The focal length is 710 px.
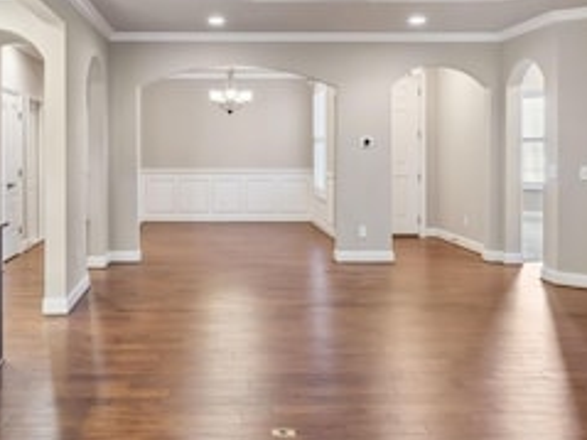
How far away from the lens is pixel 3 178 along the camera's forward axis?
752 centimetres

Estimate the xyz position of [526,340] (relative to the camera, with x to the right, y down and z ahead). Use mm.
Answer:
(1563, 799, 5212)

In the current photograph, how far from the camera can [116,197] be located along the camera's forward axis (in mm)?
7998

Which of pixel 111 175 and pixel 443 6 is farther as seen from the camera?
pixel 111 175

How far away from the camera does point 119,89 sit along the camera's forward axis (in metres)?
7.73

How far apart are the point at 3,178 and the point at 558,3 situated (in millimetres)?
5884

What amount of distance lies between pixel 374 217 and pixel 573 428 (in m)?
4.64

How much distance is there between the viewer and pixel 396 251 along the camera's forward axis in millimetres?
9113

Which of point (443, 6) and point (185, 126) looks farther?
point (185, 126)

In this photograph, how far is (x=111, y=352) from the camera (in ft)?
15.2

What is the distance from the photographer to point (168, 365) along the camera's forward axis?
174 inches

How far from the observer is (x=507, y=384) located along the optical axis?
4287mm

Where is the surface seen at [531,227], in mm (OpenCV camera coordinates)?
(3583, 52, 11493)

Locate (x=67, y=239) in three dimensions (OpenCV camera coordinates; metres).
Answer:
(-1.86, 0.15, 5.59)

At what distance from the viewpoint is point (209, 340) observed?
5012 millimetres

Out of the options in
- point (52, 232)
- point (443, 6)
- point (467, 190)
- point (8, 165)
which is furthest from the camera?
point (467, 190)

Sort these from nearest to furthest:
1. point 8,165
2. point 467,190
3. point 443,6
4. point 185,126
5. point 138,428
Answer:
point 138,428 → point 443,6 → point 8,165 → point 467,190 → point 185,126

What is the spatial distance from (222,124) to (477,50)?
17.2 ft

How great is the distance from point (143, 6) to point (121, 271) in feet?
9.60

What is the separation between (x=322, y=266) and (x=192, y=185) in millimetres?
4845

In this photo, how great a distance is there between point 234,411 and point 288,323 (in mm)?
1850

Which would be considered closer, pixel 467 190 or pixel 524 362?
pixel 524 362

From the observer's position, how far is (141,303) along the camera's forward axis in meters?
6.04
